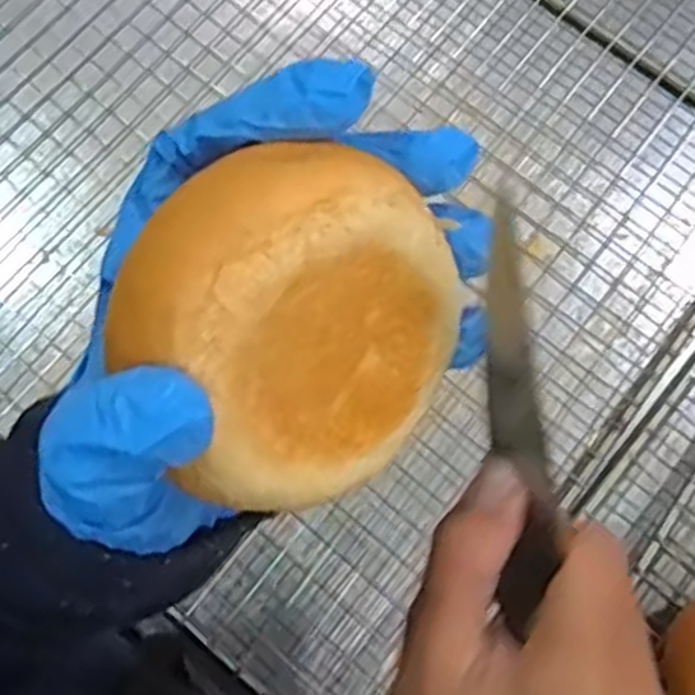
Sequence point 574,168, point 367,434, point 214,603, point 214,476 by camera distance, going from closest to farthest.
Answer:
point 214,476
point 367,434
point 214,603
point 574,168

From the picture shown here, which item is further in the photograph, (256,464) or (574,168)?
(574,168)

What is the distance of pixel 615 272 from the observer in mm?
530

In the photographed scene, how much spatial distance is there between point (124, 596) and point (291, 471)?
80 millimetres

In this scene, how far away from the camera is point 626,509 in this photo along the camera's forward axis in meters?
0.50

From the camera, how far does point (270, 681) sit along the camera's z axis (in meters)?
0.48

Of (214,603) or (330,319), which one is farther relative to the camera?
(214,603)

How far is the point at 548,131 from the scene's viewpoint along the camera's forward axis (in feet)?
1.80

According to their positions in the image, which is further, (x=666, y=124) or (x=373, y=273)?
(x=666, y=124)

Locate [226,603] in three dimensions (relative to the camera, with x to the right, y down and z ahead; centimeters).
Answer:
(-6.5, 13.6, 48.9)

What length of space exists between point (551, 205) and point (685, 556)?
8.47 inches

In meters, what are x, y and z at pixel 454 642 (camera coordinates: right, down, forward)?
(0.027, 0.074, 0.234)

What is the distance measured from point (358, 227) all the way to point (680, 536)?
390 millimetres

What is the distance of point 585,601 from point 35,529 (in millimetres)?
139

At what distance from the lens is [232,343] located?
6.35 inches

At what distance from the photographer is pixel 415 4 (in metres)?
0.56

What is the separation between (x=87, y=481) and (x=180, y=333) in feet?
0.10

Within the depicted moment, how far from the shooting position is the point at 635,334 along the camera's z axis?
0.52m

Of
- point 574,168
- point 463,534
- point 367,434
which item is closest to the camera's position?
point 367,434

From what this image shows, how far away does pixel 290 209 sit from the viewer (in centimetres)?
16.2

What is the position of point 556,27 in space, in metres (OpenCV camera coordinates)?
(0.141, -0.215, 0.557)

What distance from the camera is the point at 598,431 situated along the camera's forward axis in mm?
510

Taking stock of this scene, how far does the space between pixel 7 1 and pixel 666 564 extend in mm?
543
